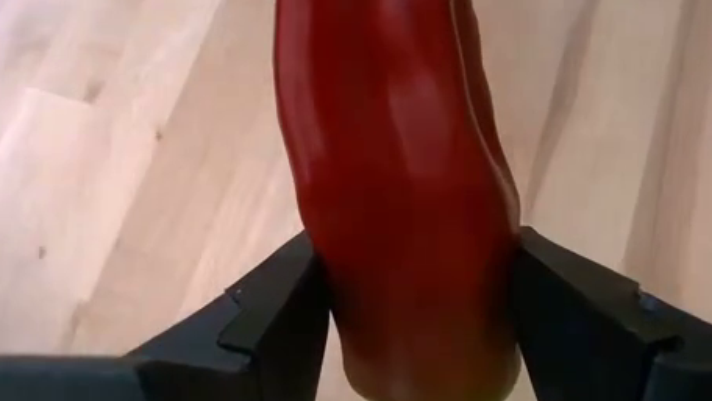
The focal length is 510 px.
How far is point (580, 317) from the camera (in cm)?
7.2
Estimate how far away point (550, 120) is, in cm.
24.1
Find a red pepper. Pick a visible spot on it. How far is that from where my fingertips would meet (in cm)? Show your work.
Where the fingertips would meet: at (415, 259), depth ≈ 11.0 cm
Red pepper: at (403, 180), depth ≈ 8.4 cm
Forward = object depth - fingertip depth = 8.4 - 11.0 = -2.6 cm
Right of the fingertips ≈ -0.4 cm
Down from the fingertips ≈ -1.7 cm
Total distance = √(forward² + right² + down²) = √((-2.6)² + (-0.4)² + (-1.7)²) = 3.1 cm
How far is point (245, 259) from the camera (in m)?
0.245
